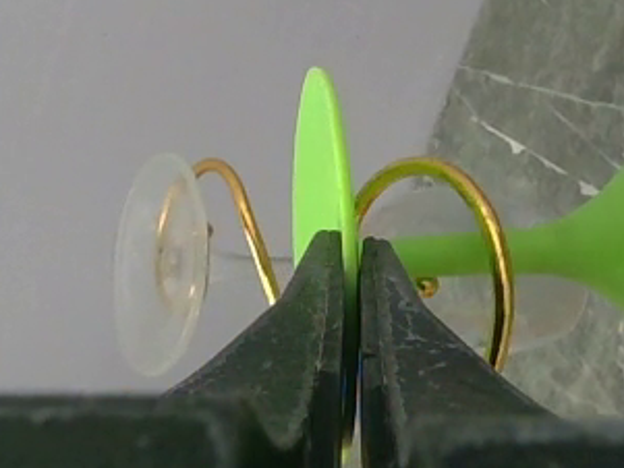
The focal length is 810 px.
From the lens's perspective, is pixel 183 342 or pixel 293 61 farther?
pixel 293 61

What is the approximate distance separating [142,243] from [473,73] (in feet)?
1.39

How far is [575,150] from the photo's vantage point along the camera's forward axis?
545 millimetres

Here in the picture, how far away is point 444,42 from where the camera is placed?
2.073 ft

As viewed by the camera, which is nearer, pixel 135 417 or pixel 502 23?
pixel 135 417

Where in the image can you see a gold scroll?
(423,164)

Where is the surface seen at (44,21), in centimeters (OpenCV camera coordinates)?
(-15.9, -12.7, 48.3)

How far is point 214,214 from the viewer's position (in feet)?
2.00

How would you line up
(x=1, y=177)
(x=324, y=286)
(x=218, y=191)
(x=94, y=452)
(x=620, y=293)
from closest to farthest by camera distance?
(x=94, y=452) < (x=324, y=286) < (x=620, y=293) < (x=1, y=177) < (x=218, y=191)

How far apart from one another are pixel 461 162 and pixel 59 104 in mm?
303

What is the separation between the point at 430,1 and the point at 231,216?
224mm

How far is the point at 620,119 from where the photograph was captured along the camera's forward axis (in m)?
0.52

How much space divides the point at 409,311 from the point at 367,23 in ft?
1.68

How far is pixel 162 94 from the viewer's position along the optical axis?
1.774 ft

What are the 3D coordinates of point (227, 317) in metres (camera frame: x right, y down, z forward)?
(-0.067, 0.065, 0.662)

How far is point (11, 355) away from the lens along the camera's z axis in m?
0.58

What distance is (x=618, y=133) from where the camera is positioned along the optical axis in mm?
517

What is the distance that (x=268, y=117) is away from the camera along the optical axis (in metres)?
0.59
